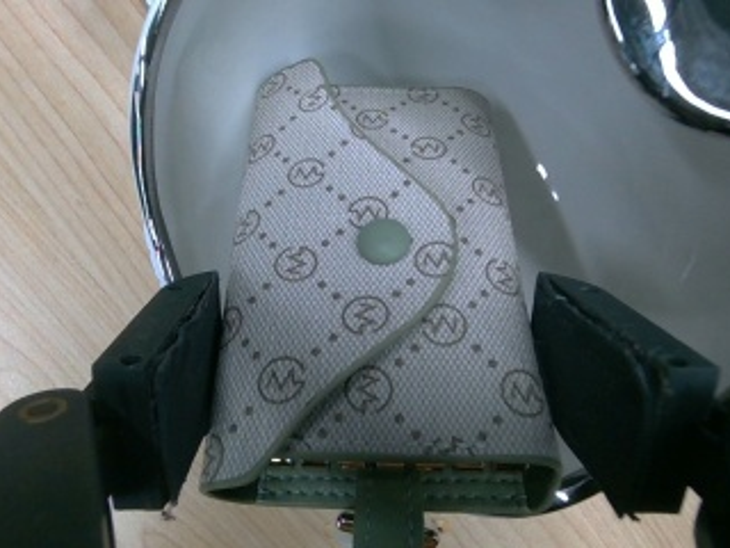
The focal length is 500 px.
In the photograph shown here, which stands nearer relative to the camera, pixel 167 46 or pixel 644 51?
pixel 644 51

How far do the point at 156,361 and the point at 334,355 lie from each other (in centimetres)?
2.6

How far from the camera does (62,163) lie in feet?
0.55

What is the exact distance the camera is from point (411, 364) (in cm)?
7.8

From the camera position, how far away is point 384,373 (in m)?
0.08

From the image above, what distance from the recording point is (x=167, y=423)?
0.219ft

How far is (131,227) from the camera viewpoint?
17.1 cm

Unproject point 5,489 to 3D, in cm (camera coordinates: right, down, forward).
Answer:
(-3.8, 2.3, 4.9)

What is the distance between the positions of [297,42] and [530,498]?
10.7 centimetres

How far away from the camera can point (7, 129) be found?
6.52 inches

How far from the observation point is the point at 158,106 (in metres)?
0.10

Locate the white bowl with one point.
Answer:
[635,229]

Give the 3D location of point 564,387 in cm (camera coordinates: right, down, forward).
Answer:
(3.3, 1.9, 8.4)

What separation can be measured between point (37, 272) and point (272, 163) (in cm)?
12.2

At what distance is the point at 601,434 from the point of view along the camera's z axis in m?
0.08

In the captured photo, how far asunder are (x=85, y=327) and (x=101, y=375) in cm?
12.7

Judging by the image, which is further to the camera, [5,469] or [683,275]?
[683,275]

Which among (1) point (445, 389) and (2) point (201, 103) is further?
(2) point (201, 103)
